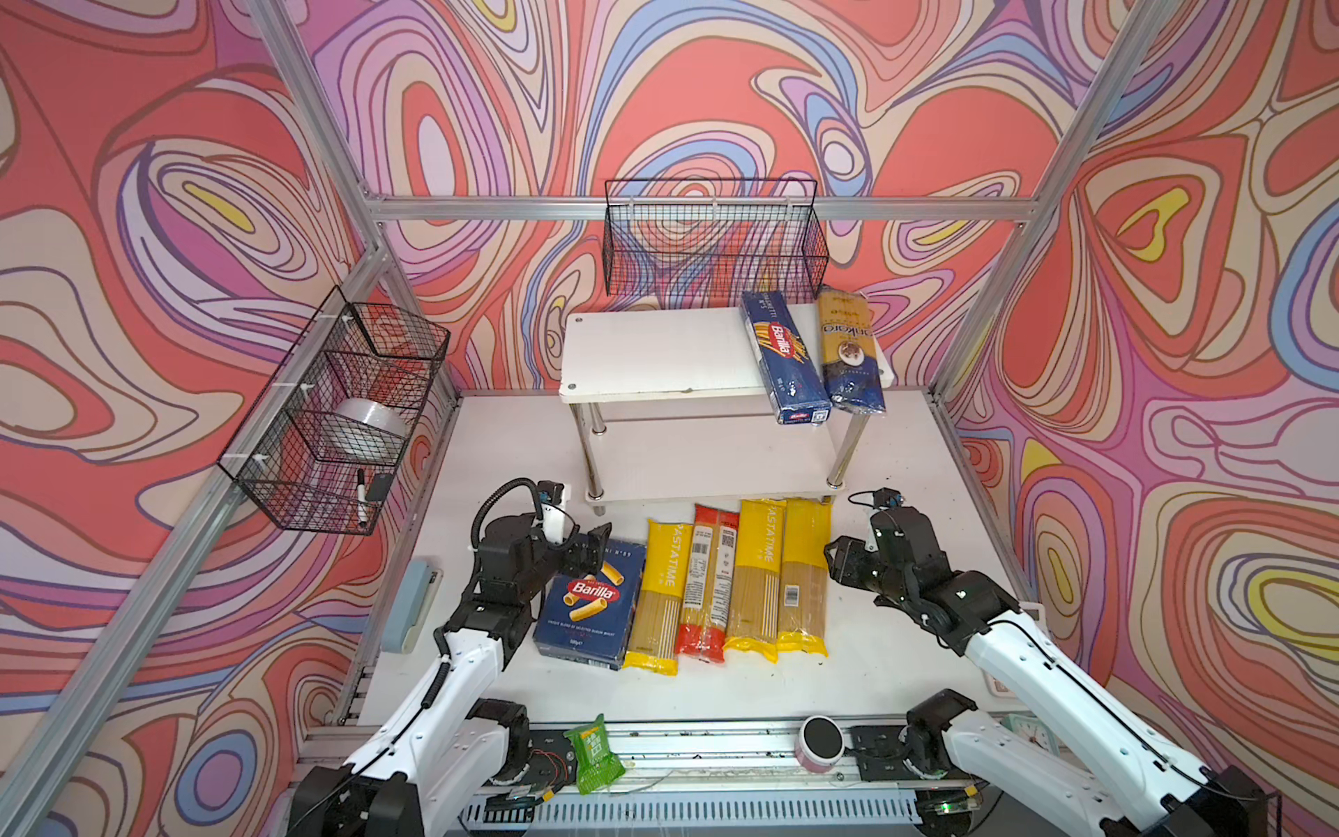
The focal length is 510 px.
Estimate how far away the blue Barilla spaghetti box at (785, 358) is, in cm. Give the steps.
Edges: (759, 366), (811, 351)
Actual span: about 8.3 cm
Span in pixels = sqrt((811 - 759)^2 + (366 - 351)^2) = 54 px
Depth = focal length * actual span / span in pixels = 510 * 8.3 / 54 = 78.4 cm
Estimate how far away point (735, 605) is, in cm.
88.0
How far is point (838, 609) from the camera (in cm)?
90.7
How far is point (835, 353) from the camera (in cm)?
77.0
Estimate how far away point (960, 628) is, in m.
0.538
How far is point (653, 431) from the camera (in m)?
1.084
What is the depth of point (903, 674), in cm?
83.8
